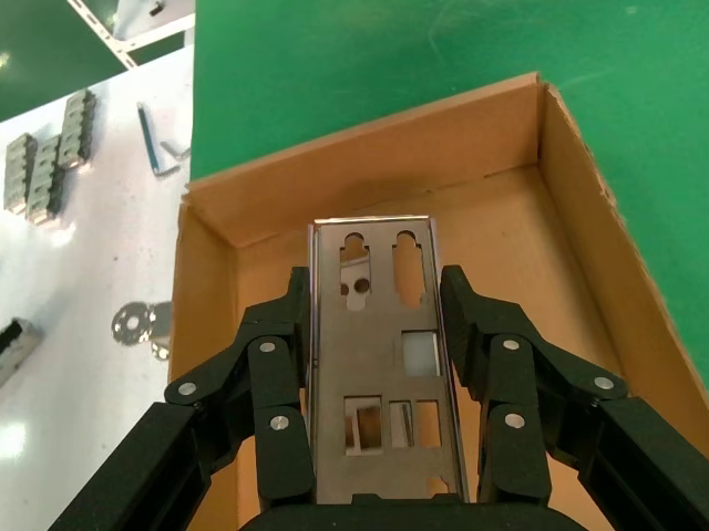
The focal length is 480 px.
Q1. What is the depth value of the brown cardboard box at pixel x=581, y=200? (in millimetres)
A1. 201 mm.

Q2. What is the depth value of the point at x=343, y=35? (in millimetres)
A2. 336 mm.

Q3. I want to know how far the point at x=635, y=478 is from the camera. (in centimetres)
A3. 9 cm.

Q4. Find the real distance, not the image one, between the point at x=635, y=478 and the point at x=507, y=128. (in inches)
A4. 7 in.

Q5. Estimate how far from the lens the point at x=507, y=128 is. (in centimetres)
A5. 23 cm.

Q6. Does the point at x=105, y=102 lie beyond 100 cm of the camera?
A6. Nope.

